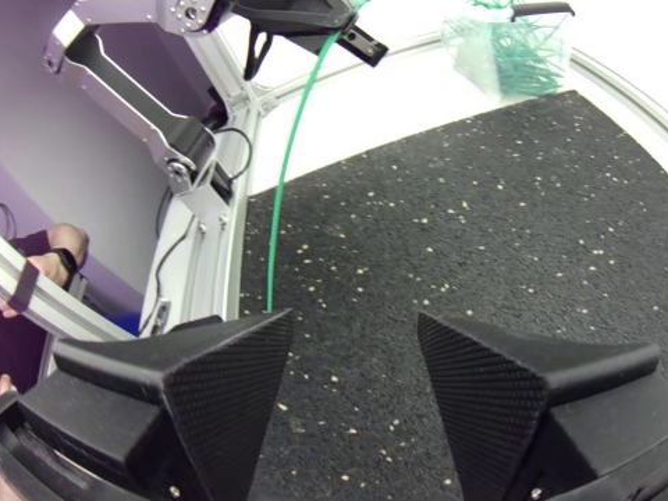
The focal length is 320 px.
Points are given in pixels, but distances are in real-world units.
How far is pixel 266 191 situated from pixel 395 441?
39.6 centimetres

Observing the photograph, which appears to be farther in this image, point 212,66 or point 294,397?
point 212,66

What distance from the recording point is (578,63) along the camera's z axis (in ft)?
1.309

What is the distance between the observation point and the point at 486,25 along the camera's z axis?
0.303 meters

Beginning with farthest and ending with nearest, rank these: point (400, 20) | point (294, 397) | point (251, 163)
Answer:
1. point (400, 20)
2. point (251, 163)
3. point (294, 397)

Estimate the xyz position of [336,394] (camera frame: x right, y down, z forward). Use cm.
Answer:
(0.0, 13.2, 26.9)

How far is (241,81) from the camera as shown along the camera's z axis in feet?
2.142

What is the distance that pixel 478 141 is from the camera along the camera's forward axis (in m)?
0.380

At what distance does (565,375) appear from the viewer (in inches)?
1.65

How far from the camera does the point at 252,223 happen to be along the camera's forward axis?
455 mm

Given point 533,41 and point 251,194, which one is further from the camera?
point 251,194

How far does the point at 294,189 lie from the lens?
0.462 m

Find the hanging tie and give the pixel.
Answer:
(285, 159)

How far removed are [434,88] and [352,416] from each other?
550 mm

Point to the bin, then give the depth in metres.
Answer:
(505, 50), 0.335 metres

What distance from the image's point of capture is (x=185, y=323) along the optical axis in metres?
0.351

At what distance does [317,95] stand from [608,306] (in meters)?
0.680

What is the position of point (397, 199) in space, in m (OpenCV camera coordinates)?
(0.076, -0.062, 0.375)

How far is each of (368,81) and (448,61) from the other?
0.612 feet
